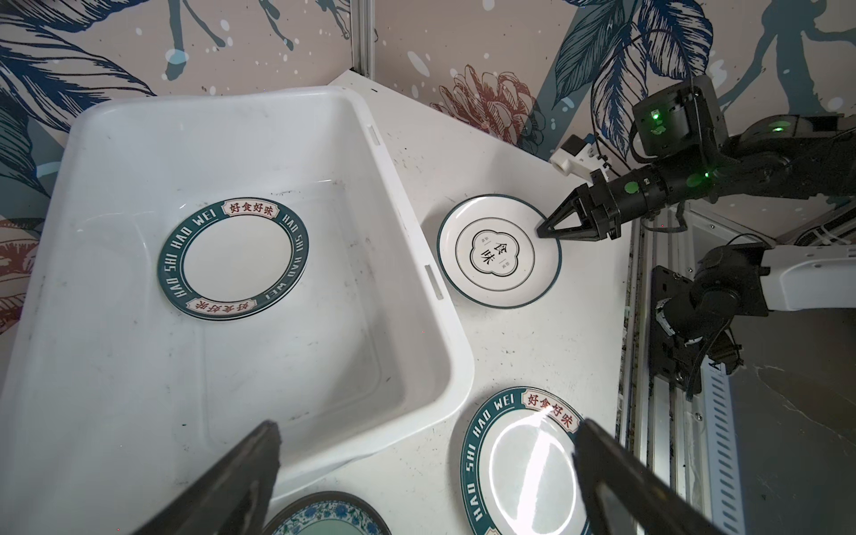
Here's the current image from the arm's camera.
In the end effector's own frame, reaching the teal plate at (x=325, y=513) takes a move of 9.8 cm to the left, 25.8 cm down and 10.3 cm forward.
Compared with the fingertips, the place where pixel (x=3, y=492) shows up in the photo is lower.
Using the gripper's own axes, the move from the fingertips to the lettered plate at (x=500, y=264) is 12.3 cm to the right, 12.9 cm down and 35.8 cm forward.
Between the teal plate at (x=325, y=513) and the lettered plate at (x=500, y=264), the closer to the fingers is the teal plate.
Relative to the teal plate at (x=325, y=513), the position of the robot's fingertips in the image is higher.
